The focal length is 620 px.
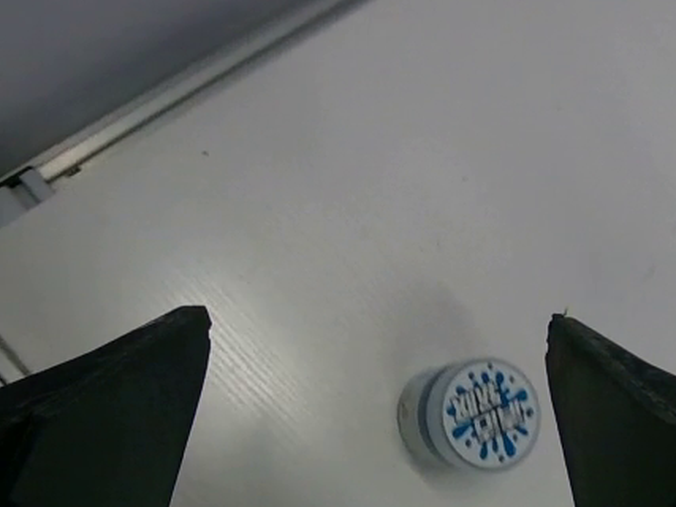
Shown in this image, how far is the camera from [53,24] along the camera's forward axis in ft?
1.156

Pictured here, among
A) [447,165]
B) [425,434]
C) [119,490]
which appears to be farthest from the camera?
[447,165]

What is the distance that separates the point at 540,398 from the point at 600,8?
1.153 ft

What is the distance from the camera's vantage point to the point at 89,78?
40.8 cm

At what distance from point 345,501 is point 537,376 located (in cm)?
15.7

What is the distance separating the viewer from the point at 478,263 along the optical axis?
0.438 metres

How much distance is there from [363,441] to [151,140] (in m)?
0.233

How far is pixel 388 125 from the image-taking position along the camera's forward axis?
451 mm

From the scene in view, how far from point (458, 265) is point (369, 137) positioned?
11.1 centimetres

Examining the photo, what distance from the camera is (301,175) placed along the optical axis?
0.426 metres

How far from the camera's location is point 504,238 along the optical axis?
448 millimetres

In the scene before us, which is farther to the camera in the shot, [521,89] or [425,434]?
[521,89]

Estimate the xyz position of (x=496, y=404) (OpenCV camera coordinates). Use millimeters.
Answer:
(89, 84, 340)

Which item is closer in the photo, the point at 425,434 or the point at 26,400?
the point at 26,400

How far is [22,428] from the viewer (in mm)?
83

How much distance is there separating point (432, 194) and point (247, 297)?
0.494 feet

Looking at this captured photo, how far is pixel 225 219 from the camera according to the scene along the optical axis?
1.332 feet

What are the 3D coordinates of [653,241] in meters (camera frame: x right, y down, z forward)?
(0.254, -0.010, 0.478)

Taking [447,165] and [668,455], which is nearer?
[668,455]

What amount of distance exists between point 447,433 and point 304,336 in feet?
0.369

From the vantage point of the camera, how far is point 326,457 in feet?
1.245

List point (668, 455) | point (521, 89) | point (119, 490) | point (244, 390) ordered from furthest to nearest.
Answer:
point (521, 89), point (244, 390), point (119, 490), point (668, 455)

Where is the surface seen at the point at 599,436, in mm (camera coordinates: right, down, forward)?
(46, 32, 105)
